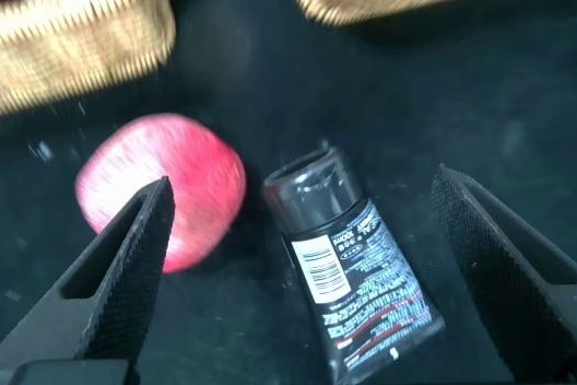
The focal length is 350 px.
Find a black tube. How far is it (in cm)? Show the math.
Pixel: (352, 278)
Edges: (302, 286), (390, 233)
Apparent size = sqrt((390 - 302)^2 + (286 - 233)^2) = 103 px
Real size: about 5.3 cm
Depth = focal length * real size / apparent size = 350 * 5.3 / 103 = 18.0 cm
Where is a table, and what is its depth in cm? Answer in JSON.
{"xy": [543, 120], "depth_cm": 22.9}
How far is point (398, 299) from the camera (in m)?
0.191
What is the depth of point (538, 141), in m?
0.228
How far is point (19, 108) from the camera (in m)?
0.196
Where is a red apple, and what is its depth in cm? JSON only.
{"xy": [197, 188], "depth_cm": 14.8}
